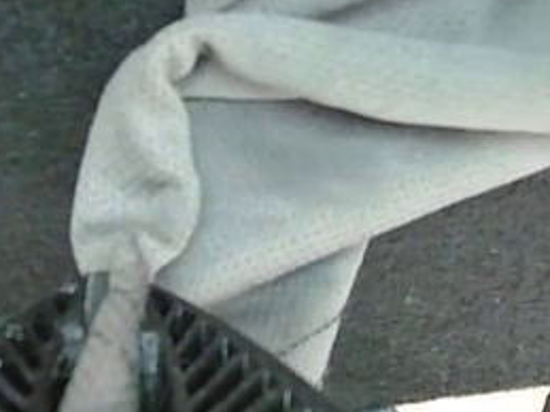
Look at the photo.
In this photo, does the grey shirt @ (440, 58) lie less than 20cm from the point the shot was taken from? yes
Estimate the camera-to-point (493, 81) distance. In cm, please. 12.8cm
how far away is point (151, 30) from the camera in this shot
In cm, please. 13.6cm
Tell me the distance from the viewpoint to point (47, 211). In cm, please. 15.2cm
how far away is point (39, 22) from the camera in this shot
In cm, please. 13.2cm
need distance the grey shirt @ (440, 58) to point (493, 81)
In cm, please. 0.8cm
